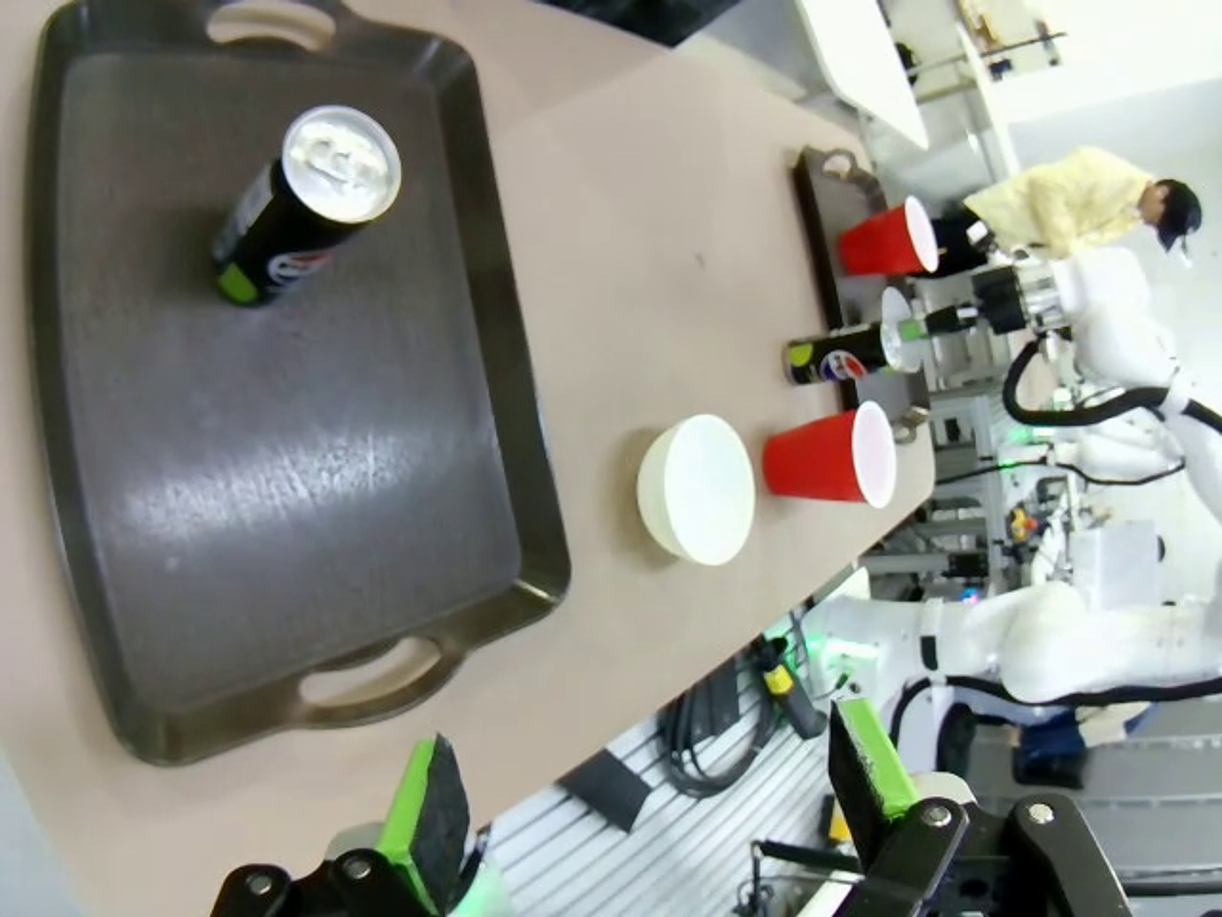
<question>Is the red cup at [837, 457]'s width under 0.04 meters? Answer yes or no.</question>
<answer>no</answer>
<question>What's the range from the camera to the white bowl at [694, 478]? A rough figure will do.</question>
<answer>Roughly 0.54 meters.</answer>
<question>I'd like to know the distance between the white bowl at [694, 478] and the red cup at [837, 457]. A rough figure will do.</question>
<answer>approx 0.17 meters</answer>
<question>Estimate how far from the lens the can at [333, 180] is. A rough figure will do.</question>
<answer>About 0.24 meters.</answer>
